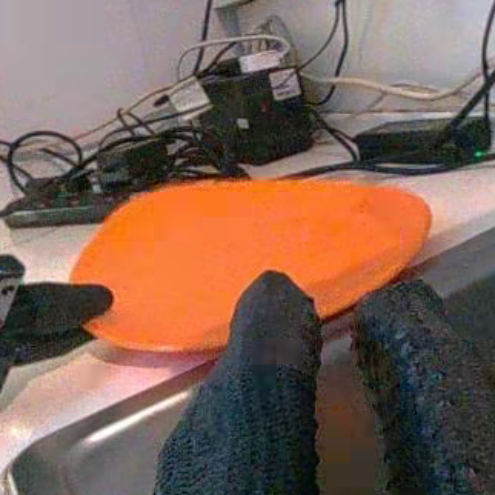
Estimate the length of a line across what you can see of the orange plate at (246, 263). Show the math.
True size ≈ 22.1 cm
Opposite edges: (72, 274), (417, 253)
Size in the image = sqrt((417 - 72)^2 + (274 - 253)^2) = 346 px
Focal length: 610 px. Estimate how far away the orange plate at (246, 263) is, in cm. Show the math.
Depth = focal length * true size / size in the image = 610 * 22.1 / 346 = 39.0 cm
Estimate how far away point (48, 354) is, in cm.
32.1
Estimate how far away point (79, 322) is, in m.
0.332
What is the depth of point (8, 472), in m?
0.251
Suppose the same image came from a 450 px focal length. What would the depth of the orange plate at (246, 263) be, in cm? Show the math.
Depth = focal length * true size / size in the image = 450 * 22.1 / 346 = 28.7 cm
